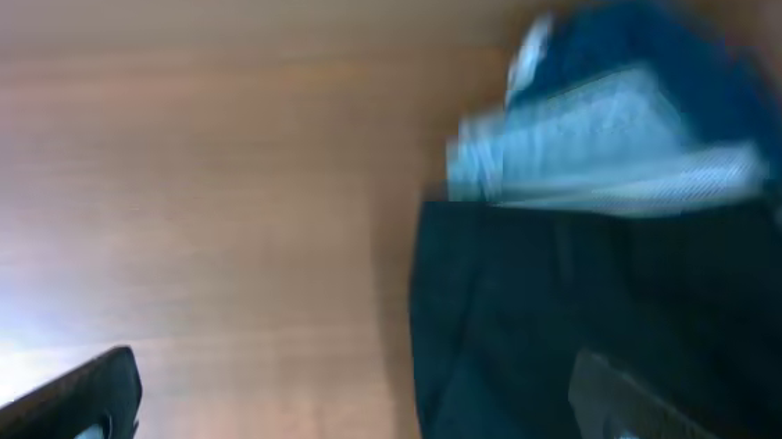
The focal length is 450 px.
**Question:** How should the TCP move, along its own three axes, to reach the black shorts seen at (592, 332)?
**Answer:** Right: 14.1 cm, down: 11.7 cm and forward: 15.1 cm

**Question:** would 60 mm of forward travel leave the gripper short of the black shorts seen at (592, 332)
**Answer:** Yes

